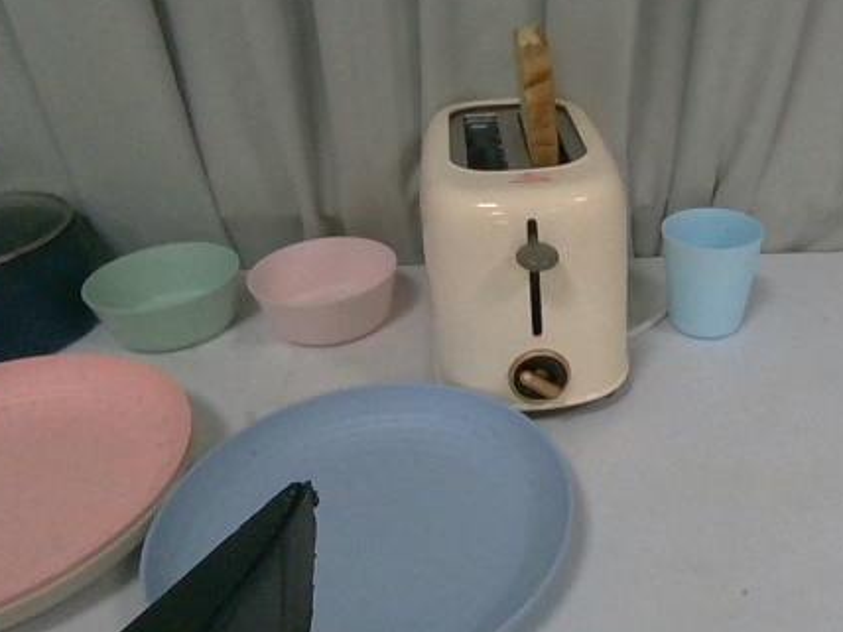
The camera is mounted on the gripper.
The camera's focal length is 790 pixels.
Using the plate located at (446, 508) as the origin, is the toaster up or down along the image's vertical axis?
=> Up
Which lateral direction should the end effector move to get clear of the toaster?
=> Right
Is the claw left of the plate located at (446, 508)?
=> No
